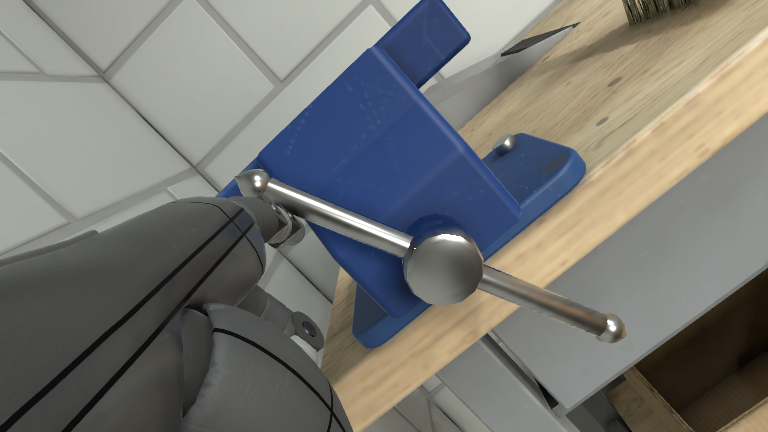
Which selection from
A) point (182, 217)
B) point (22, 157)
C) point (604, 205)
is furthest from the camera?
point (22, 157)

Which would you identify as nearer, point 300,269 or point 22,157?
point 22,157

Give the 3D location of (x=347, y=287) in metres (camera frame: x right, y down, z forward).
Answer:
(-0.033, 0.064, 0.433)

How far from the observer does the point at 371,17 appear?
33.71 inches

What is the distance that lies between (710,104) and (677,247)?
117 millimetres

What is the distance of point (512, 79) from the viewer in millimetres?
604

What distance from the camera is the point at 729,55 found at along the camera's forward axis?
252mm

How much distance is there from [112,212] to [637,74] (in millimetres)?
607

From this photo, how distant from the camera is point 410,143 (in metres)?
0.20

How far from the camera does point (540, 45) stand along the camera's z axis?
594 mm

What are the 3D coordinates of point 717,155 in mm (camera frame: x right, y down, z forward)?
(218, -40, 317)

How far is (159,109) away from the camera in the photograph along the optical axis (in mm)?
891

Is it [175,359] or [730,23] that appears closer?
[175,359]

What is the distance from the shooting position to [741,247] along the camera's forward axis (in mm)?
334

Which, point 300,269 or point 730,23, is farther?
point 300,269

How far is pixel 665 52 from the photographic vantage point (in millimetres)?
318

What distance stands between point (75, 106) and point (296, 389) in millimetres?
819

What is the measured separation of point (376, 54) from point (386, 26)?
2.318 feet

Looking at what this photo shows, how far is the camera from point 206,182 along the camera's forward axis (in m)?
0.92

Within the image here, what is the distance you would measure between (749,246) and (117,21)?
95.6 centimetres

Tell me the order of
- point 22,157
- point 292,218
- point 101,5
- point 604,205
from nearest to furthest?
point 292,218, point 604,205, point 22,157, point 101,5

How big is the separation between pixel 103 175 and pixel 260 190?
59.7 cm

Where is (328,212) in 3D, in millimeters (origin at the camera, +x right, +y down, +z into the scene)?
(-20, -1, 178)
